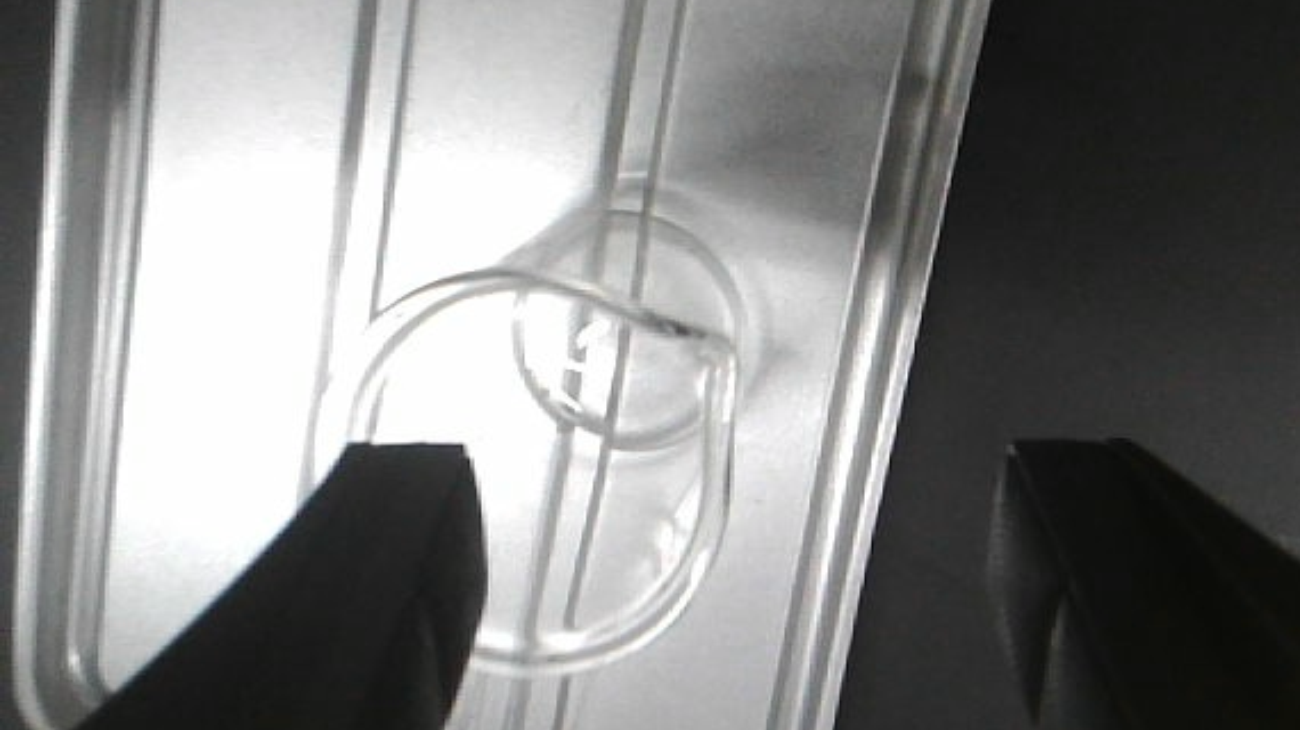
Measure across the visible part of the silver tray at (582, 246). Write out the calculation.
Physical size ≈ 15.3 cm
Edge pixels: (46, 204), (926, 273)
Apparent size = √((926 − 46)² + (273 − 204)²) = 883 px
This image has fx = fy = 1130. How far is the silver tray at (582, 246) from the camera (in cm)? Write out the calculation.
Distance from the camera = focal length × physical size ÷ apparent size = 1130 × 15.3 ÷ 883 = 19.6 cm
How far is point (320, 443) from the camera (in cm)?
20.2
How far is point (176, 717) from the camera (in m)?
0.070
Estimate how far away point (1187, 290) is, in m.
0.183
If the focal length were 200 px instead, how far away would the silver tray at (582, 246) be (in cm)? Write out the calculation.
Distance from the camera = focal length × physical size ÷ apparent size = 200 × 15.3 ÷ 883 = 3.5 cm
